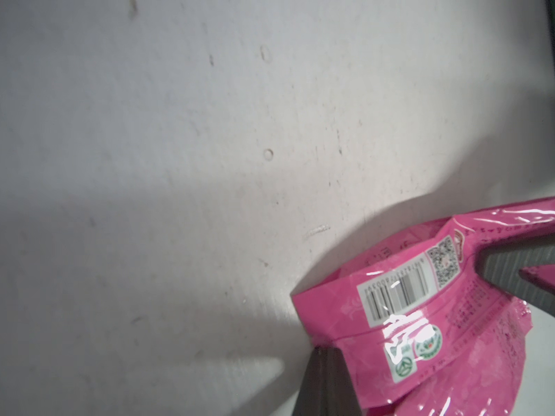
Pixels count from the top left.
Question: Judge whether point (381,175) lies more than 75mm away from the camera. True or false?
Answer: true

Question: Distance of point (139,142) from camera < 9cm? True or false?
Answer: true

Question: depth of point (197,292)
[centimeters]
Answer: about 7.5cm

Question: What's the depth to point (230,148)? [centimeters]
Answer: about 7.6cm

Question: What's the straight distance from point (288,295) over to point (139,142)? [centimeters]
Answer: about 6.6cm

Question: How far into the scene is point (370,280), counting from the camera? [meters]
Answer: about 0.090m

